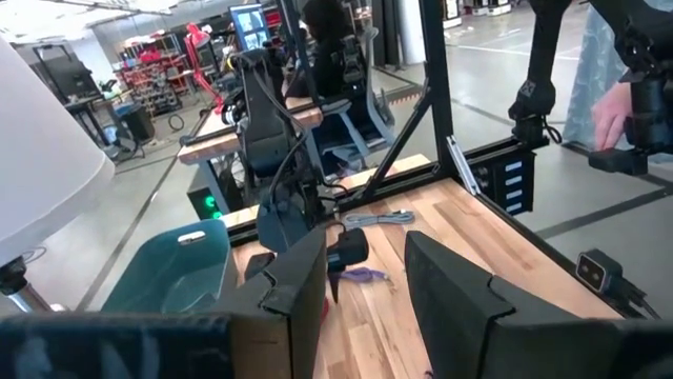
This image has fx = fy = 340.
For this image, determine the depth of the point at 148,54. Report lengths in feet. Tell me briefly.
Answer:
I'd say 17.6 feet.
For this image, determine the depth of the point at 423,172. Report lengths in feet. Tell me briefly.
Answer:
I'd say 3.0 feet.
For this image, determine the depth of the point at 210,175. Report lengths in feet. Tell me briefly.
Answer:
I'd say 6.6 feet.
For this image, determine the depth of the point at 483,107. Report lengths in feet. Tell me briefly.
Answer:
I'd say 12.0 feet.
For this image, determine the depth of the point at 404,224. Report lengths in feet. Tell me briefly.
Answer:
I'd say 2.5 feet.
For this image, determine the depth of the point at 632,252. Report lengths in feet. Tell me briefly.
Answer:
I'd say 5.4 feet.
Give me the range from the camera to the point at 129,30. Report lengths in feet. Tell me briefly.
Answer:
Estimated at 17.1 feet.
